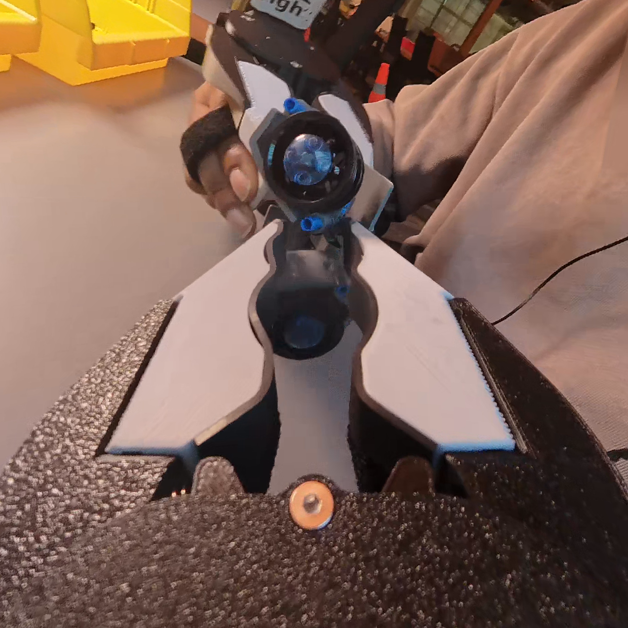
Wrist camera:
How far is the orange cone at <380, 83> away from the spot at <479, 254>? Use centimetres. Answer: 237.7 centimetres.
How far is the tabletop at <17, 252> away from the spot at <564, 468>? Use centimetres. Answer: 25.4 centimetres.
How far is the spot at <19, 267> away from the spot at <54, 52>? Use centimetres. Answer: 25.9 centimetres.
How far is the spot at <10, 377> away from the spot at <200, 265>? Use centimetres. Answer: 12.3 centimetres.
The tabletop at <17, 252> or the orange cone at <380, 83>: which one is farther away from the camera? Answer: The orange cone.
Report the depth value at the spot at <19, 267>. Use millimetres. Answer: 202 millimetres.
